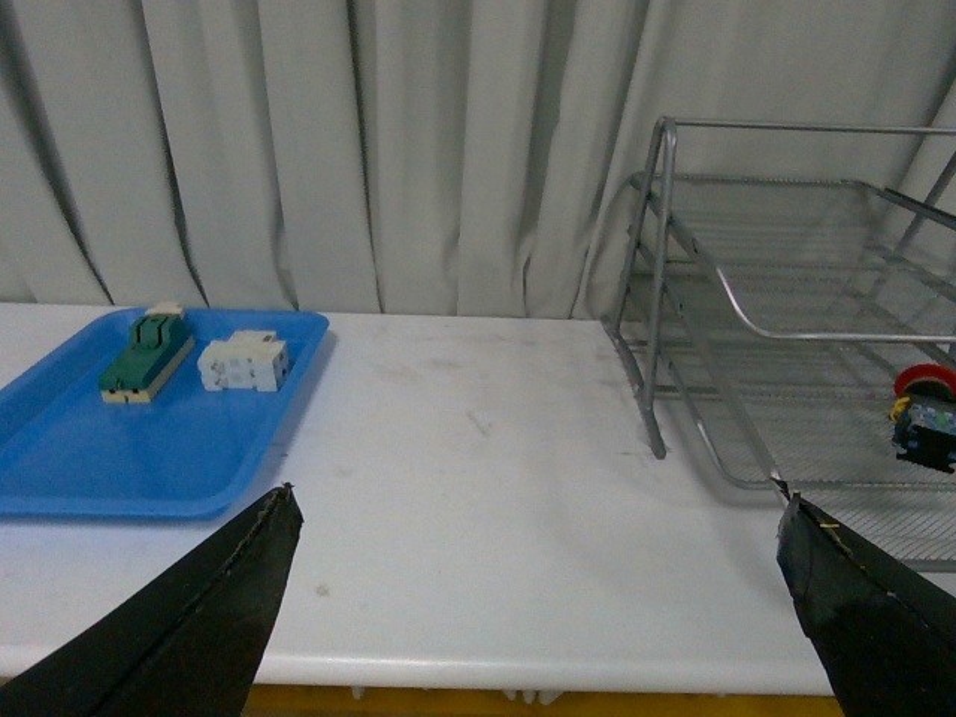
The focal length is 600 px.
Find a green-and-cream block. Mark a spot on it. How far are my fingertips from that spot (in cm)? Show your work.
Where the fingertips would meet: at (529, 492), depth ≈ 10.2 cm
Green-and-cream block: at (144, 354), depth ≈ 58.0 cm
Forward = object depth - fingertip depth = 58.0 - 10.2 = 47.8 cm
Right of the fingertips ≈ -33.5 cm
Down from the fingertips ≈ -3.4 cm
Distance = √(forward² + right² + down²) = √(47.8² + (-33.5)² + (-3.4)²) = 58.5 cm
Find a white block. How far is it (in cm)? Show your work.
Pixel: (242, 363)
Edges: (197, 361), (289, 361)
Size in pixels = 289 - 197 = 92 px
True size ≈ 8.4 cm
Depth = focal length · true size / size in pixels = 600 · 8.4 / 92 = 54.8 cm
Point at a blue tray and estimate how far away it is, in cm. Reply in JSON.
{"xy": [151, 433], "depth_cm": 52.9}
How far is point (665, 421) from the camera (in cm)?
56.9
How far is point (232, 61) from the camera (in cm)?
56.0
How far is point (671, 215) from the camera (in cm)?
50.6
